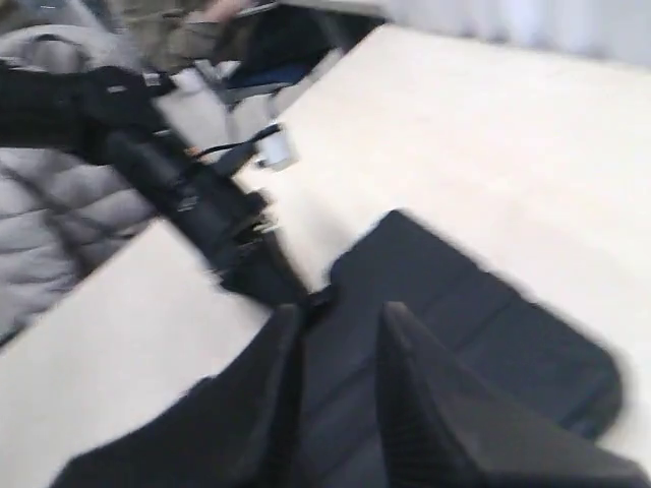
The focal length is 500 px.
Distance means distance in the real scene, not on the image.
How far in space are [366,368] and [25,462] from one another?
38.2cm

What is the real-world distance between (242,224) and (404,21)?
0.487 m

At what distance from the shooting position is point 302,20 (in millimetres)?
1205

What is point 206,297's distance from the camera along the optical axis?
539 millimetres

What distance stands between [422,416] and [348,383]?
263 mm

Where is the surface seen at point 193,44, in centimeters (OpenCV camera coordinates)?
(-35.8, -49.2, 138.1)

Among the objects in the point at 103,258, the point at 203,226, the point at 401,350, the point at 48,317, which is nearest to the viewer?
the point at 401,350

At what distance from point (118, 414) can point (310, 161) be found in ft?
1.134

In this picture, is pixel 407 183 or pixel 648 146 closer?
pixel 648 146

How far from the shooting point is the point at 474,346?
0.311 meters

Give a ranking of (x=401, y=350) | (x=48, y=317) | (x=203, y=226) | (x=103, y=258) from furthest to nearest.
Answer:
1. (x=103, y=258)
2. (x=48, y=317)
3. (x=203, y=226)
4. (x=401, y=350)

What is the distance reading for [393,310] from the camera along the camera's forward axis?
0.366ft

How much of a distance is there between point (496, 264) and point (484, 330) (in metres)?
0.099

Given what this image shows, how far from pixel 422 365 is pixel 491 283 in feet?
0.948

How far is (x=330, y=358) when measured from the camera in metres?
0.343

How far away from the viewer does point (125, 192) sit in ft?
2.910

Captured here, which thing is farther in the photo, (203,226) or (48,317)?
(48,317)

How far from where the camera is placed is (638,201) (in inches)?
15.25

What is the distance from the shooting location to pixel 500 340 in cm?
31.2

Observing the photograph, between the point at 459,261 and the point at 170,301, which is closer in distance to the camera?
the point at 459,261

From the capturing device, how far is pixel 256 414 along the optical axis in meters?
0.069

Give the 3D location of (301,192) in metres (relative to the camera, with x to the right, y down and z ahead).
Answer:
(-0.027, -0.037, 0.588)

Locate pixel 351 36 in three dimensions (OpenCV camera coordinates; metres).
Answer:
(0.058, -0.407, 1.090)
